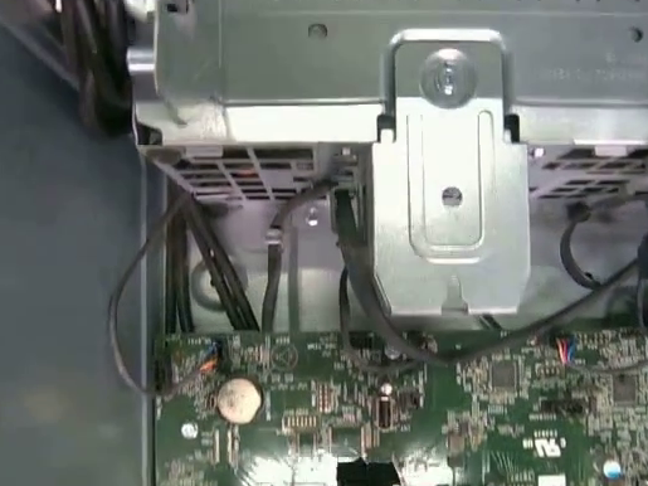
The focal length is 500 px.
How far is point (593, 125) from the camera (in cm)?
15.9
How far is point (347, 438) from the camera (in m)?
0.234
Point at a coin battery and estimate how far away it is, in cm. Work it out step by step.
Location: (239, 401)
Edge pixels: (239, 375), (239, 424)
Apparent span = 424 − 375 = 49 px
Physical span ≈ 2.2 cm
Distance from the camera = focal length × physical span ÷ apparent span = 500 × 2.2 ÷ 49 = 22.4 cm
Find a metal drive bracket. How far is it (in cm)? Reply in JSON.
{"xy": [452, 173], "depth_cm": 15.4}
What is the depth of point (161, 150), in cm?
16.1
